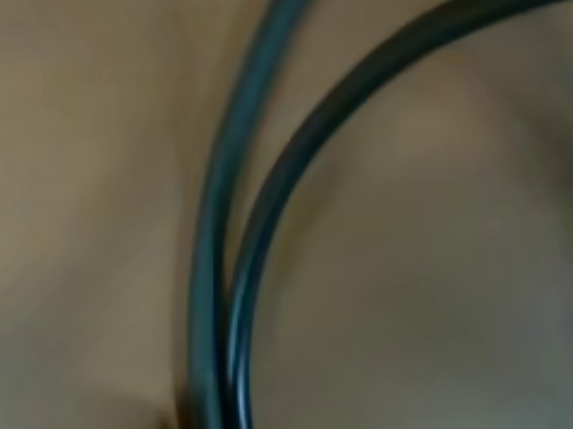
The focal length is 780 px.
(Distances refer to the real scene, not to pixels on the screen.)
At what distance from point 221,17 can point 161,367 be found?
1.86 inches

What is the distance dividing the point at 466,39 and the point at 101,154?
2.06 inches

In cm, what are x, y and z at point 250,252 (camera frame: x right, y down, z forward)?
(-0.5, 0.5, 10.4)

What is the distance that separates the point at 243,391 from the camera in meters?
0.103

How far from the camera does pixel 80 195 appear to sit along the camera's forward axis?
101mm

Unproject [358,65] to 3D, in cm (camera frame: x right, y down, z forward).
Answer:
(0.9, -2.0, 10.8)

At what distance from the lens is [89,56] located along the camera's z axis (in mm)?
102

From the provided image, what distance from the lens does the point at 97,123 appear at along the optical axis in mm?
102

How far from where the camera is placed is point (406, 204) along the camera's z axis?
0.109 meters

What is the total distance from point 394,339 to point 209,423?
0.090ft

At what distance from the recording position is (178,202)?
0.102 m

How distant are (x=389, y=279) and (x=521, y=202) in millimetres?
21

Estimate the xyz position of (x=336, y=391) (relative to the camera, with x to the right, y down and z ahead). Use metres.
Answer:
(0.006, 0.024, 0.107)

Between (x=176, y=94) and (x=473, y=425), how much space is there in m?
0.060

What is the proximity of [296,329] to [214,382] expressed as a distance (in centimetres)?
1.3

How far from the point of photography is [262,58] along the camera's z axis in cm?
10.5

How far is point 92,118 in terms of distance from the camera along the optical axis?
4.00 inches

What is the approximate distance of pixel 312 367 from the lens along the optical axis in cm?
10.6
